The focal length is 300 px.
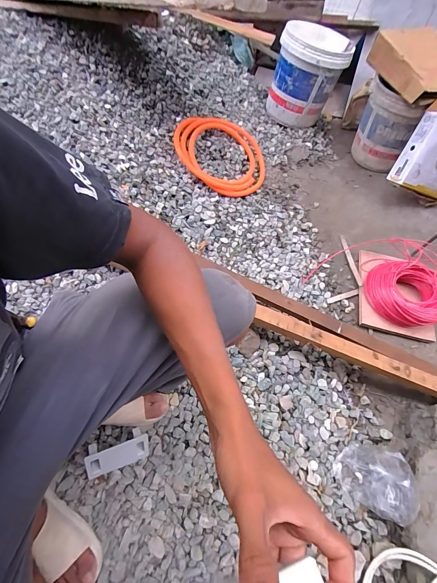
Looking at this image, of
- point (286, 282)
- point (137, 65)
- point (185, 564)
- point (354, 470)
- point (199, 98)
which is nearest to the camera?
point (185, 564)

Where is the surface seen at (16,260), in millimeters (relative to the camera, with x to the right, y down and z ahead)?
(-166, -25, 247)

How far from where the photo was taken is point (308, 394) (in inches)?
31.71

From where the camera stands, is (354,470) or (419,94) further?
(419,94)

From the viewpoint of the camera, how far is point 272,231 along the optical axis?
113.3 centimetres

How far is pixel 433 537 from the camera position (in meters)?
0.627

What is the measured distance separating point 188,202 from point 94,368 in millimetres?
845

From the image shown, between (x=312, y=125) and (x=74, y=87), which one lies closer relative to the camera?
(x=74, y=87)

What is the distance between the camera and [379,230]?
4.188ft

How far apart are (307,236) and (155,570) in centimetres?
104.3

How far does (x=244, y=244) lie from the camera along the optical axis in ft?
3.561

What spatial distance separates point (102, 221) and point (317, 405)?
2.427 ft

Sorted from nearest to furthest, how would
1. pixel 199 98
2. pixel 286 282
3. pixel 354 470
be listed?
pixel 354 470, pixel 286 282, pixel 199 98

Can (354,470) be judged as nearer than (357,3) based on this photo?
Yes

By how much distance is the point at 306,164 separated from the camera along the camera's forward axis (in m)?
1.353

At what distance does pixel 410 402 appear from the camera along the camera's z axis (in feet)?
2.744

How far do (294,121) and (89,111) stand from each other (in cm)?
86.8

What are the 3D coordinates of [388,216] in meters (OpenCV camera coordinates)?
(0.711, -0.313, 1.251)

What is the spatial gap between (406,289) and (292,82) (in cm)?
95.9

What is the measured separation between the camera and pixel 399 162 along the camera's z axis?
43.78 inches

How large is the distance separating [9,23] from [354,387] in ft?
5.517

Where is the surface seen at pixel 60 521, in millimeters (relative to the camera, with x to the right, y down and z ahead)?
(-269, 391, 509)

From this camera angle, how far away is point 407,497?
65.1 centimetres
